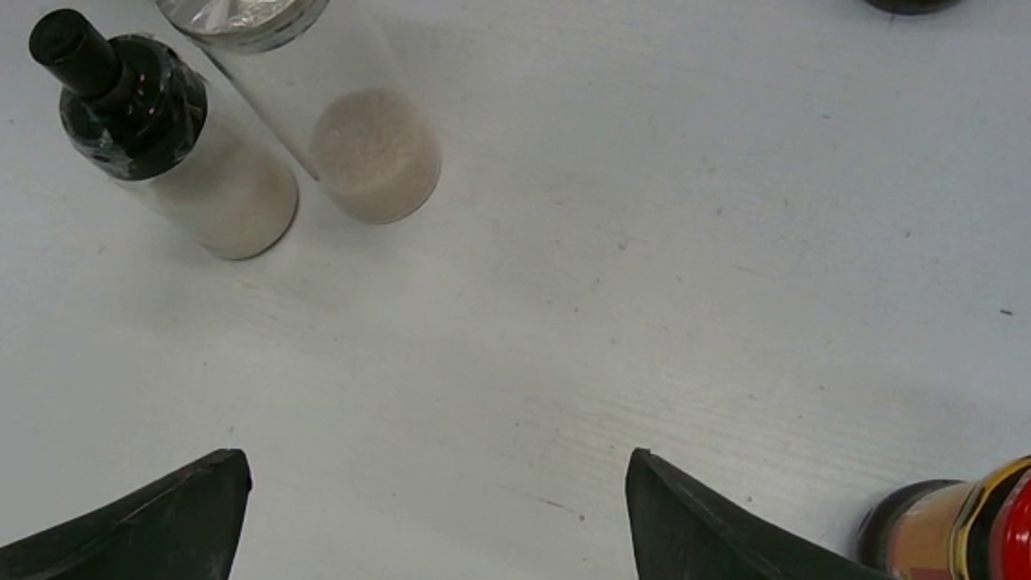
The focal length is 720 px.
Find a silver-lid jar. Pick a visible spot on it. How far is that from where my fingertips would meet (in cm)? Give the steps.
Where the fingertips would meet: pixel (434, 468), depth: about 14.9 cm
Silver-lid jar: pixel (272, 8), depth: about 23.3 cm
Ahead = object depth - fingertip depth = 23.3 - 14.9 = 8.4 cm
Right of the fingertips: about -5.7 cm
Down from the fingertips: about -14.2 cm
Straight-line distance = sqrt(ahead^2 + right^2 + down^2) = sqrt(8.4^2 + (-5.7)^2 + (-14.2)^2) = 17.5 cm
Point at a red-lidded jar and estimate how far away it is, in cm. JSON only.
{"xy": [964, 540], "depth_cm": 19.1}
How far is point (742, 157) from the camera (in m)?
0.343
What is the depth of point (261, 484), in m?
0.361
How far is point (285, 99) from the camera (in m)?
0.273
